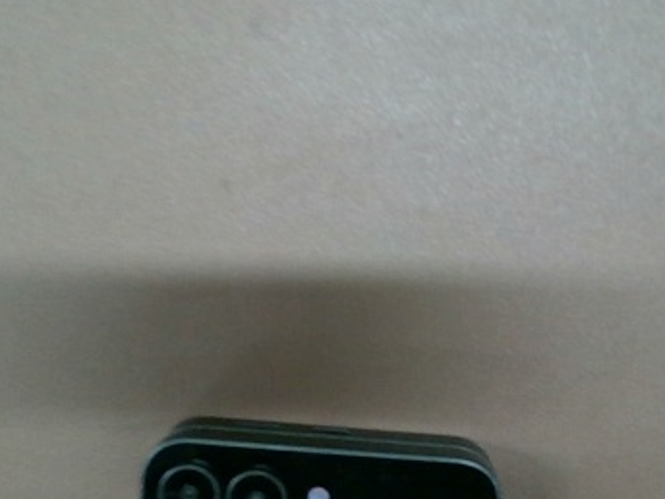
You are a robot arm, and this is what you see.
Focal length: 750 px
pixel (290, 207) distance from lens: 15.4 cm
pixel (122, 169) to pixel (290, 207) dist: 3.4 cm
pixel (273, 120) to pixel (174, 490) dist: 7.5 cm
